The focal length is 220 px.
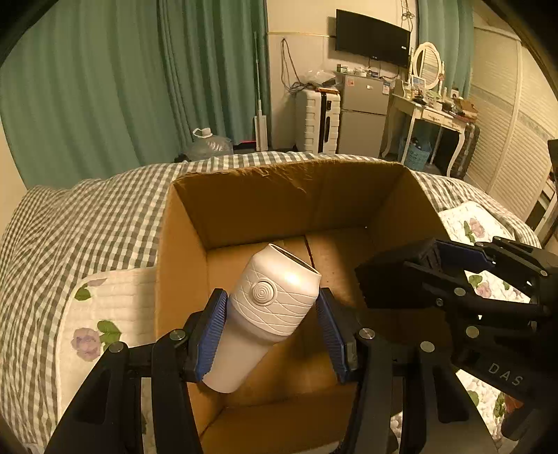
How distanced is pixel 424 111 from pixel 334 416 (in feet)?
6.43

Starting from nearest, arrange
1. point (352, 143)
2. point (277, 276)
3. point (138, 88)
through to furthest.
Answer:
point (277, 276)
point (138, 88)
point (352, 143)

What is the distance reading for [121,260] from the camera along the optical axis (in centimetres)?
22.7

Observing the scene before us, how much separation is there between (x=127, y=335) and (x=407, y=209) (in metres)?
0.32

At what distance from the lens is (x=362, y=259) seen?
0.781ft

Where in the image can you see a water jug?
(209, 143)

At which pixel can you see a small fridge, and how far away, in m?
[363,115], 1.351 m

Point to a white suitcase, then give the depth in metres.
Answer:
(317, 119), 1.365 metres

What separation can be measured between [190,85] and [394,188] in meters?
2.02

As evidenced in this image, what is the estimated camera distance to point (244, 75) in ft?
4.82

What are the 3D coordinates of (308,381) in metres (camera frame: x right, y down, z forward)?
(0.035, 0.131, 0.166)

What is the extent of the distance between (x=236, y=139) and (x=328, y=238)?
1.96 meters

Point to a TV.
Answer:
(373, 38)

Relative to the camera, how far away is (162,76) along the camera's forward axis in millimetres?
1271

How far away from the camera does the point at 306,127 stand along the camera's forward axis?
141.8 centimetres

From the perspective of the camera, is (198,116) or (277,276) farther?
(198,116)

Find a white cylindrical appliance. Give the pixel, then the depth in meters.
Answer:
(265,314), 0.095 meters

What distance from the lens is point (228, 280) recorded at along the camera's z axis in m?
0.22

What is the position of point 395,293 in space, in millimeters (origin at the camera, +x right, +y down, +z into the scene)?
(82, 35, 121)

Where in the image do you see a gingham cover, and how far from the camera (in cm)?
[87, 224], 26.8 cm

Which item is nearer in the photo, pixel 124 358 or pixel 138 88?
pixel 124 358

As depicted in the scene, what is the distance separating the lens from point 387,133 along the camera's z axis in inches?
65.57

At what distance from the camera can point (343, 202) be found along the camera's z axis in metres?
0.21
